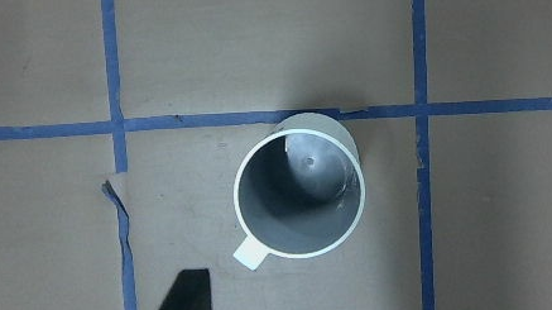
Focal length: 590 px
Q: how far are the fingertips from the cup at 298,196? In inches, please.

12.2in

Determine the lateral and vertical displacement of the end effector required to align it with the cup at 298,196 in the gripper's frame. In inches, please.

left: 1.8in / down: 2.9in

